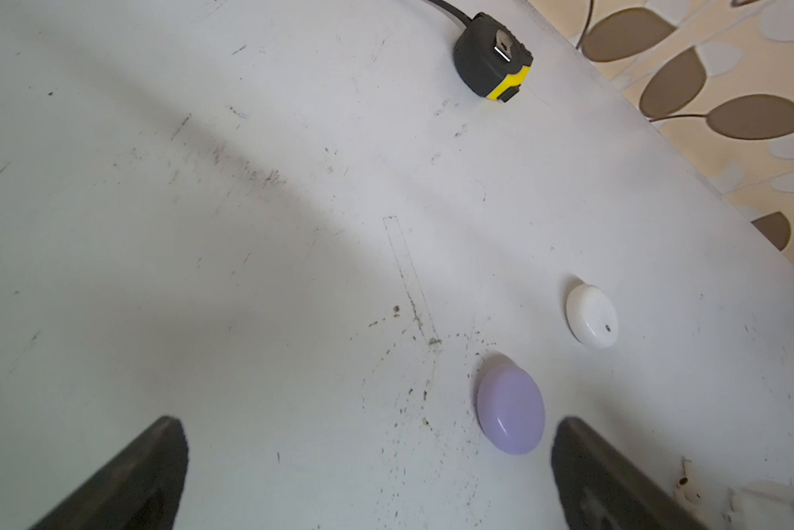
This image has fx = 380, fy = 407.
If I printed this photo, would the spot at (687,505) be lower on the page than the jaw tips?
Yes
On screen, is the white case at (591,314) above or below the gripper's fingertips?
Above
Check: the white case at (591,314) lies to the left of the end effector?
No
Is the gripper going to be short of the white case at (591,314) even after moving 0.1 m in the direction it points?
Yes
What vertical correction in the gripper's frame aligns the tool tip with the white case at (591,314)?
Down 0.111 m
